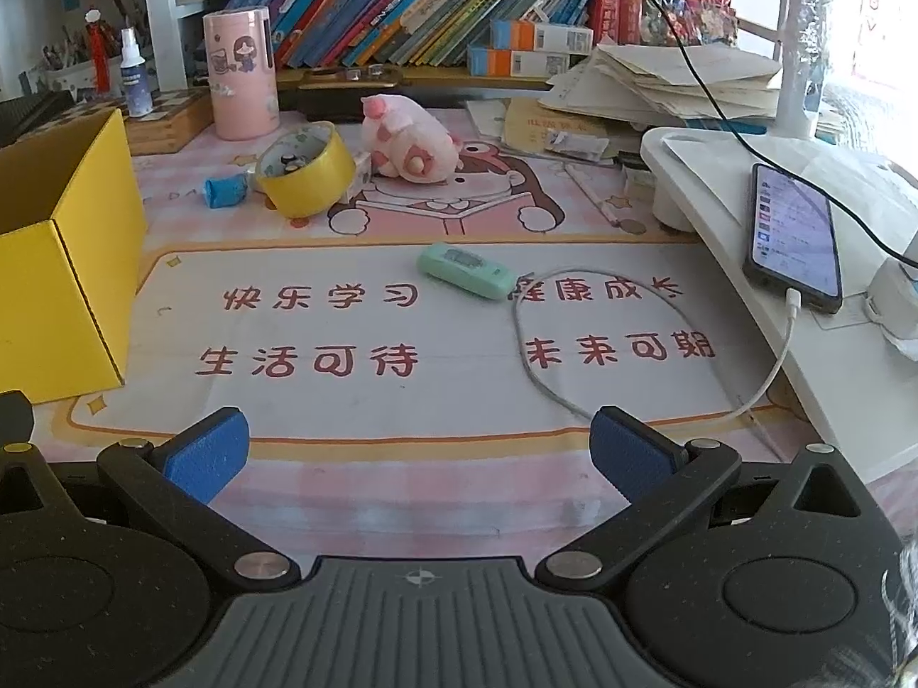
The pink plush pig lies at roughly 18.3 inches from the camera.
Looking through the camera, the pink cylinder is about 21.9 inches away.
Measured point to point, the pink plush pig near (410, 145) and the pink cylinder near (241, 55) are 10.3 inches apart.
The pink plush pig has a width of 3.4 inches.
